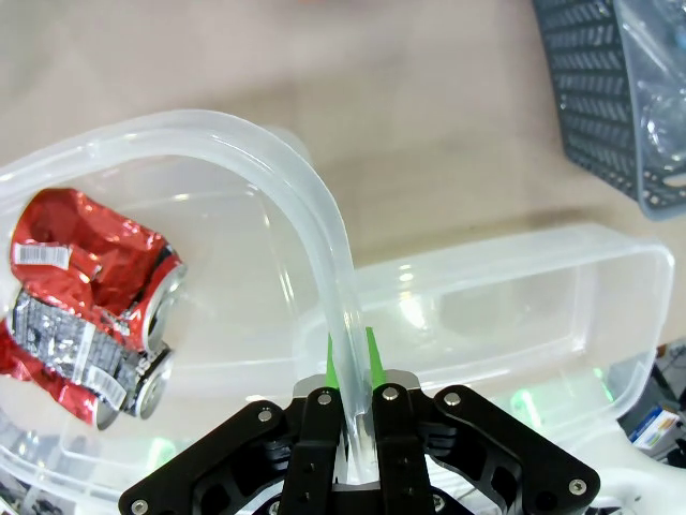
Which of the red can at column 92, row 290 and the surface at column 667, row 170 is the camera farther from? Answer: The surface at column 667, row 170
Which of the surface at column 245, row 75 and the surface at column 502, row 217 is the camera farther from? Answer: The surface at column 502, row 217
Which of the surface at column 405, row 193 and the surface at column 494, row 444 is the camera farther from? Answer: The surface at column 405, row 193
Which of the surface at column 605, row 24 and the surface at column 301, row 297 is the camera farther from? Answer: The surface at column 301, row 297
